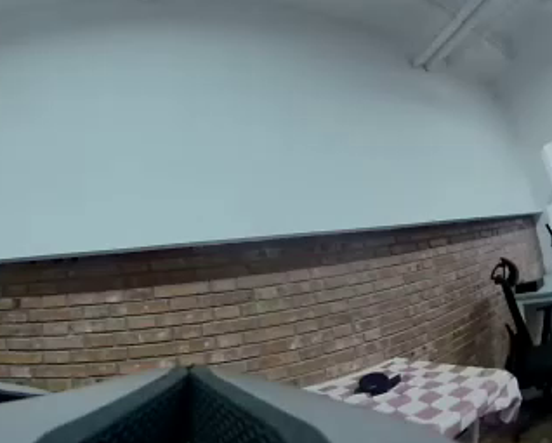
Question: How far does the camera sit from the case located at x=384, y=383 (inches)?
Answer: about 37.1 in

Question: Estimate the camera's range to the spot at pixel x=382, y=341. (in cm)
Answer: about 131.2 cm

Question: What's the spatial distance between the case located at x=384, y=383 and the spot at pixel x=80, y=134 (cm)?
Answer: about 160.5 cm

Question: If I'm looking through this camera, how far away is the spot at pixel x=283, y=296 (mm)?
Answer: about 1173 mm

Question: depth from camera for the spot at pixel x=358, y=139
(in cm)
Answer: about 147.2 cm

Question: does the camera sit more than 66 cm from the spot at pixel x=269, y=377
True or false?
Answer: true

